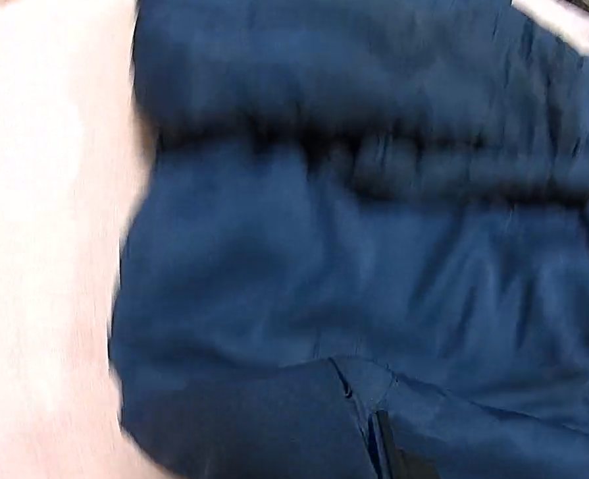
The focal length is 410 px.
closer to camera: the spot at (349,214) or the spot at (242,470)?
the spot at (242,470)
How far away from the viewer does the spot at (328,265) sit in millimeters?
222 millimeters
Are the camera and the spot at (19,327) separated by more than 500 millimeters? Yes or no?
no
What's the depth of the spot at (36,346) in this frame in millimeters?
196 millimeters
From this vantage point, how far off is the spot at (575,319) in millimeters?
232 millimeters
